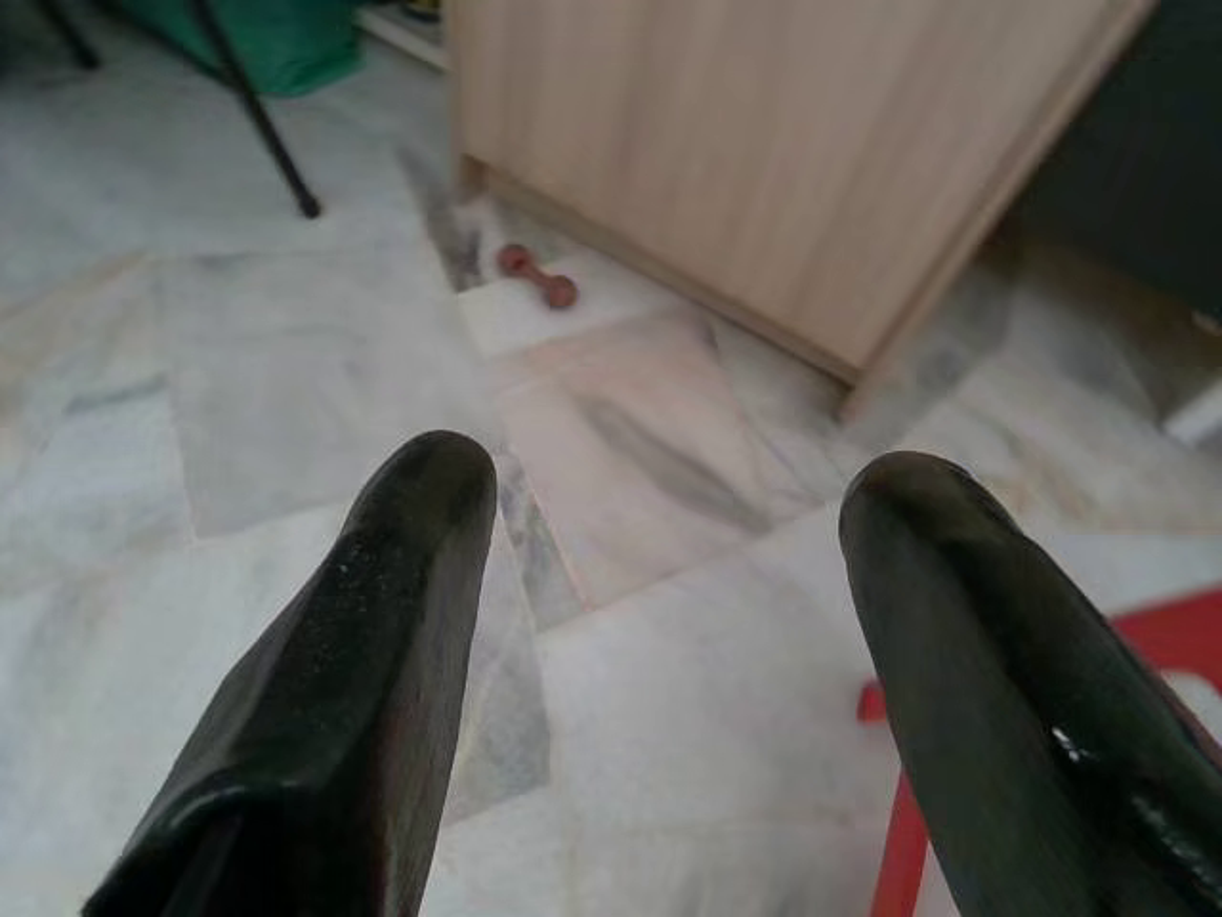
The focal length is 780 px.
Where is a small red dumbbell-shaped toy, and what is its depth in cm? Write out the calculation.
Location: (516, 258)
Edge pixels: (500, 250), (573, 302)
Size in the image = √((573 − 500)² + (302 − 250)²) = 90 px
True size ≈ 11.2 cm
Depth = focal length × true size / size in the image = 780 × 11.2 / 90 = 97.1 cm
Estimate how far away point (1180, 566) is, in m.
0.867
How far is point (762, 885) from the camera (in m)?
0.644
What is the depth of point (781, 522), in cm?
83.1
